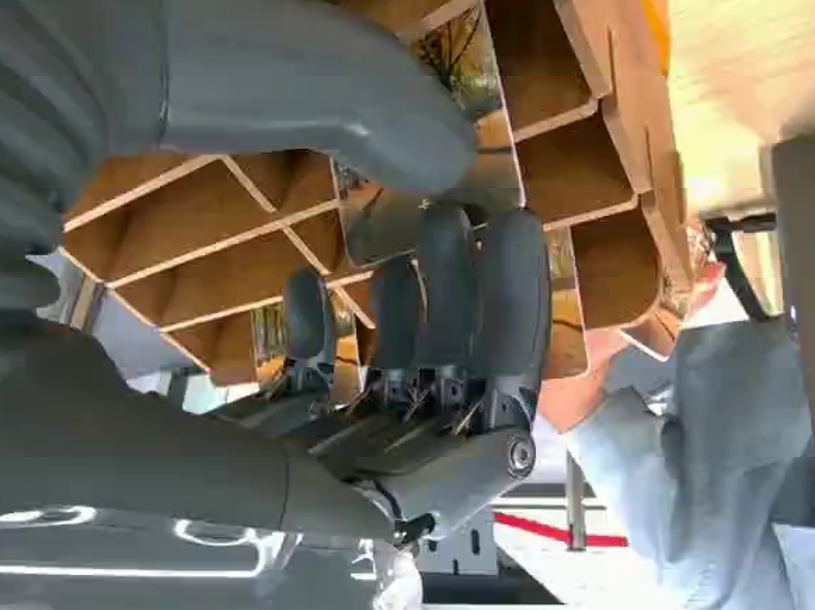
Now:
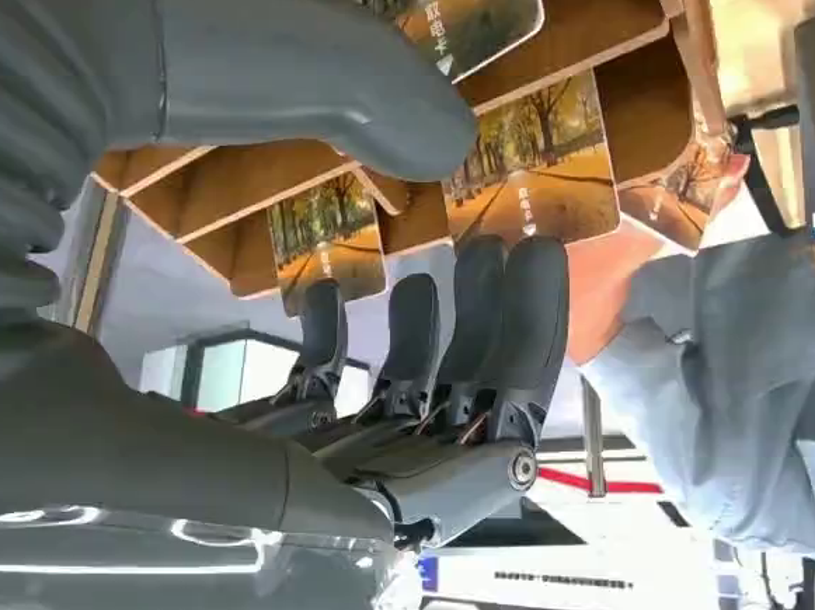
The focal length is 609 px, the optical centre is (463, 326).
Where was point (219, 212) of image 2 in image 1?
[202, 308]
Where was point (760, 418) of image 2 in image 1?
[738, 498]
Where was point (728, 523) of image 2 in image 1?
[703, 602]
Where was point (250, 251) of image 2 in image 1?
[230, 341]
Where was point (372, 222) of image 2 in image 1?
[351, 333]
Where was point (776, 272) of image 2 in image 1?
[756, 354]
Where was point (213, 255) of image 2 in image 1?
[196, 345]
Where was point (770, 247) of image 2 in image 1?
[750, 330]
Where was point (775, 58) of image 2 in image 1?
[753, 171]
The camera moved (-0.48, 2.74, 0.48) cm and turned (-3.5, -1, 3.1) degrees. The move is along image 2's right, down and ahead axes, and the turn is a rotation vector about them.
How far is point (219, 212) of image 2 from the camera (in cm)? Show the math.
Same point in image 1: (202, 308)
Lens distortion: small
Without the rotation = (202, 308) rotated by (3.5, 1, -3.1) degrees = (212, 285)
Shift in y = 285 - 212 = 73 px
Pixels from centre = 285 - 326 = -41 px
Depth = (focal length * move down - pixels from centre * move ahead) / shift = (609 * 2.74 - (-41) * 0.48) / 73 = (1668.66 - (-19.68)) / 73 = 1688.34 / 73 = 23.1 cm
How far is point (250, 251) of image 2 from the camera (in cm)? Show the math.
Same point in image 1: (230, 341)
Lens distortion: small
Without the rotation = (230, 341) rotated by (3.5, 1, -3.1) degrees = (242, 316)
Shift in y = 316 - 251 = 65 px
Pixels from centre = 316 - 326 = -10 px
Depth = (focal length * move down - pixels from centre * move ahead) / shift = (609 * 2.74 - (-10) * 0.48) / 65 = (1668.66 - (-4.8)) / 65 = 1673.46 / 65 = 25.7 cm
